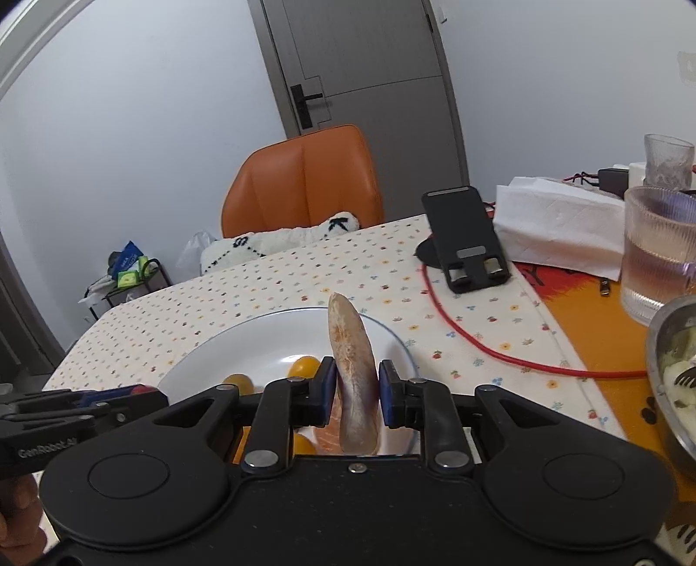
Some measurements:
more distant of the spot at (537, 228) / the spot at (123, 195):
the spot at (123, 195)
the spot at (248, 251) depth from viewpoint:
76 centimeters
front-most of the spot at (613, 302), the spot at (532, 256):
the spot at (613, 302)
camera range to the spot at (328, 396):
10 centimeters
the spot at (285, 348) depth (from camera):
26 centimeters
